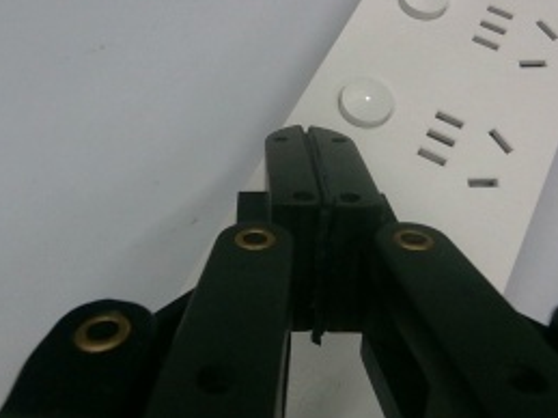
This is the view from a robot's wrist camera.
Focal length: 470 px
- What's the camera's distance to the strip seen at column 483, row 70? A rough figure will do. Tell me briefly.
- The strip seen at column 483, row 70 sits about 14 cm away.
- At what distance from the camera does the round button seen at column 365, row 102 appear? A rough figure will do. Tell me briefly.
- About 13 cm.
